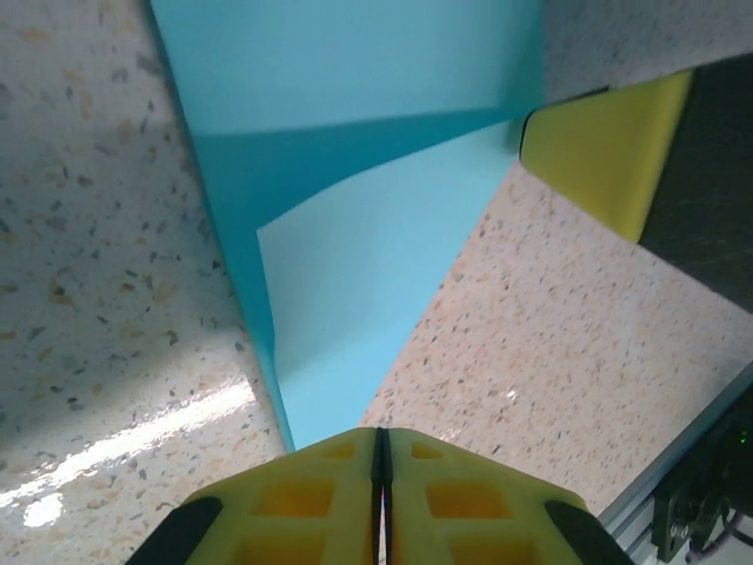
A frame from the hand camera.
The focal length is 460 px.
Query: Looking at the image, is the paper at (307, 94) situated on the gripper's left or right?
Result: Left.
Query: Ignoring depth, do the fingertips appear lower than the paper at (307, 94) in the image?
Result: Yes.
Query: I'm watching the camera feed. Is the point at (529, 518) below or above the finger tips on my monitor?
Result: Below.
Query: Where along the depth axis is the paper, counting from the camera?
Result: About 11.7 centimeters.
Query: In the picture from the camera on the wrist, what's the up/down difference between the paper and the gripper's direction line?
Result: Up 6.2 centimeters.
